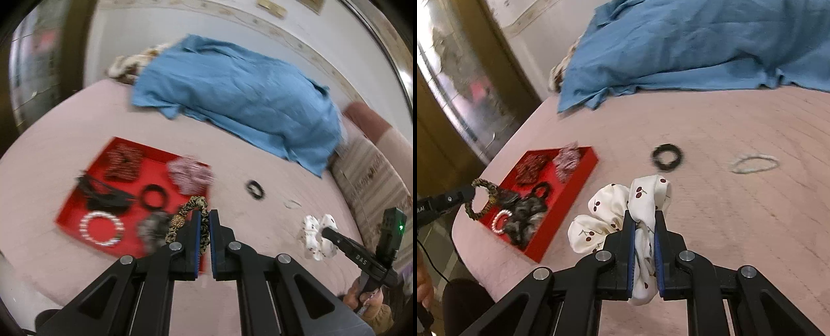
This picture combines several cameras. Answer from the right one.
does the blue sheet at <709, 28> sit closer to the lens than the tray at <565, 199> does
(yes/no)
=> no
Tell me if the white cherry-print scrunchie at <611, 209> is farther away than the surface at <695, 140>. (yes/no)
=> no
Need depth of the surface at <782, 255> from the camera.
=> 6.0in
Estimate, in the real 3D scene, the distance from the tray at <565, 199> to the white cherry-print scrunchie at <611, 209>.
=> 8.6in
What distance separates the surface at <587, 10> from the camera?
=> 29.8in
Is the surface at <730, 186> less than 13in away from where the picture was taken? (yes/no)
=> yes
